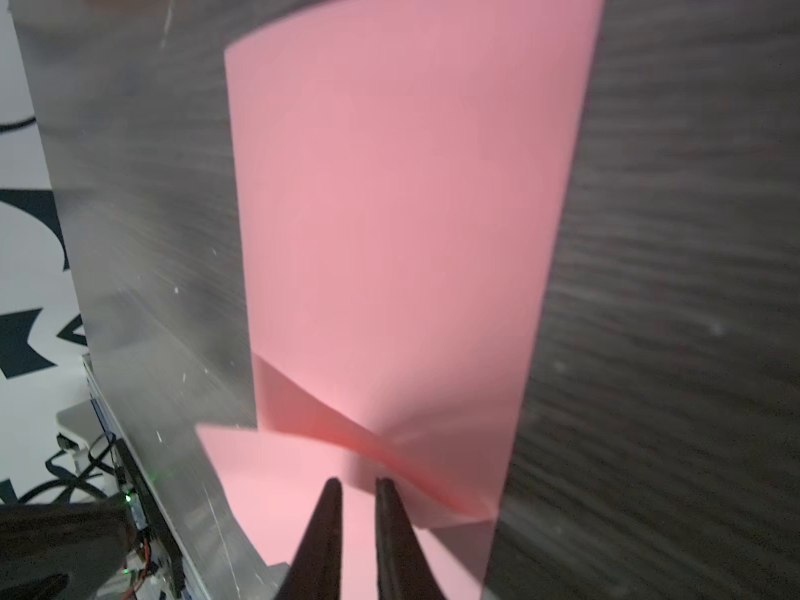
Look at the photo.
Side offset from my fingertips to the pink sheet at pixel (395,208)?
=> 0.3in to the right
The pink sheet: does the gripper go up or down in its camera picture to point straight at it?
Options: down | up
=> up
In the approach direction, what's the distance between the fingertips and the pink sheet?
=> 0.6in
